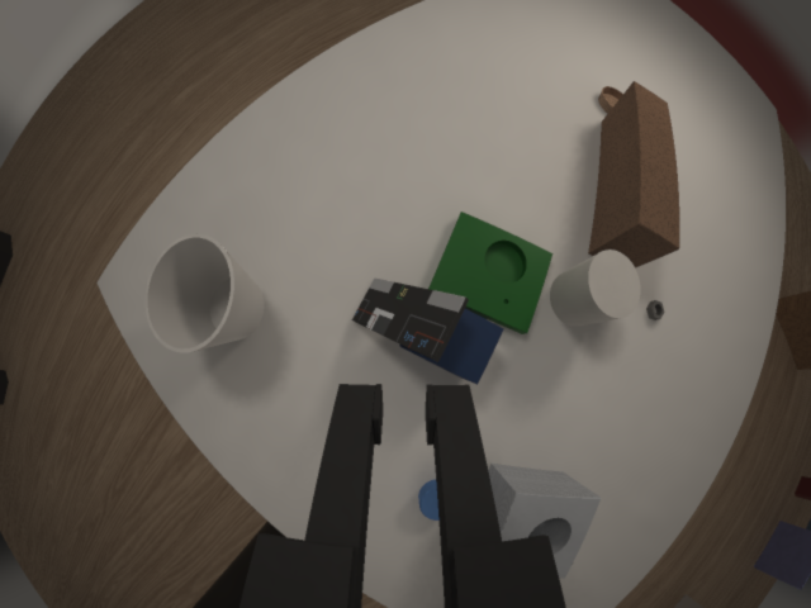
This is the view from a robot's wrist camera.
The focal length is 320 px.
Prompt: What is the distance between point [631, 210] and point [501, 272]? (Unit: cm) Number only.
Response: 13.6

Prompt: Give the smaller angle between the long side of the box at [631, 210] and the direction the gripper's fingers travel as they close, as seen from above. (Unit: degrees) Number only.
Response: 70

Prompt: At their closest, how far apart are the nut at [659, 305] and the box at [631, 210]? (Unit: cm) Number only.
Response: 4.7

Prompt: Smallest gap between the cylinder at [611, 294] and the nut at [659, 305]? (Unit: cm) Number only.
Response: 7.2

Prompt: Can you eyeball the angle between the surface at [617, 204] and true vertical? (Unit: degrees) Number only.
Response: 0

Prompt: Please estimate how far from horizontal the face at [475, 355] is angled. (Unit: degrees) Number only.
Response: 0

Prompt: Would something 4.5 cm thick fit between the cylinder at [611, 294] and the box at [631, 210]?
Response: no

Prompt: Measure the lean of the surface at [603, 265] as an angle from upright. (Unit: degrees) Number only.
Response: 90

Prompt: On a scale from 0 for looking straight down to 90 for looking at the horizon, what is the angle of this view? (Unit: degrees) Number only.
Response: 9

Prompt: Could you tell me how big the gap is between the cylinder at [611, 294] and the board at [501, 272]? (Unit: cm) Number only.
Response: 1.3

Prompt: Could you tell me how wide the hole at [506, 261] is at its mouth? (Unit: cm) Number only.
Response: 4.1

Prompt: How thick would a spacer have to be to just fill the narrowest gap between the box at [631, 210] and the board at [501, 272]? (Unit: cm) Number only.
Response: 5.0

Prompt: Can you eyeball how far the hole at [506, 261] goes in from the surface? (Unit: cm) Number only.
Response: 1.1

